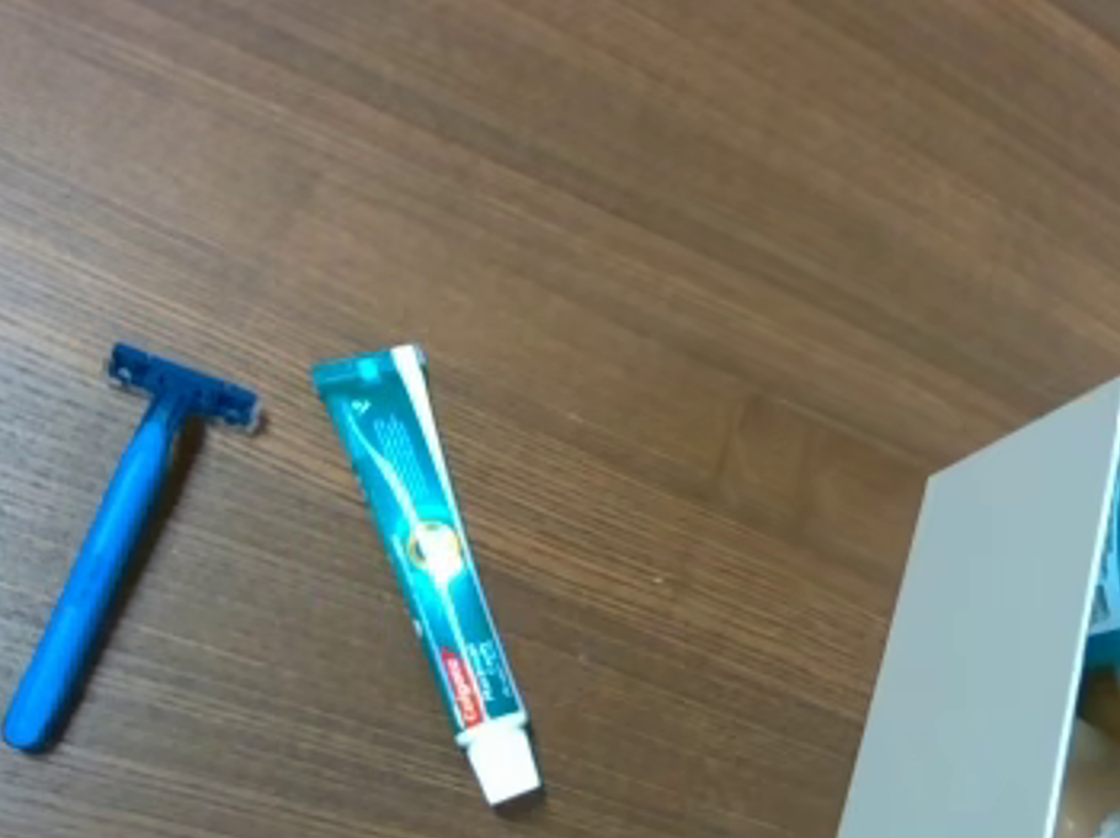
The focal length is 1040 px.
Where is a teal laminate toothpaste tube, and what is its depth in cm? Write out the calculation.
Position in the image: (369, 388)
Endpoints: (364, 357), (496, 805)
Apparent span = sqrt((496 - 364)^2 + (805 - 357)^2) = 467 px
Actual span ≈ 14.2 cm
Distance = focal length * actual span / apparent span = 1040 * 14.2 / 467 = 31.6 cm
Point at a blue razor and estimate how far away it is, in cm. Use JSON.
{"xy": [190, 395], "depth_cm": 29.3}
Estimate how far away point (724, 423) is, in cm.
37.6
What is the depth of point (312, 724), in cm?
29.6
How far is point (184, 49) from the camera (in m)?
0.329
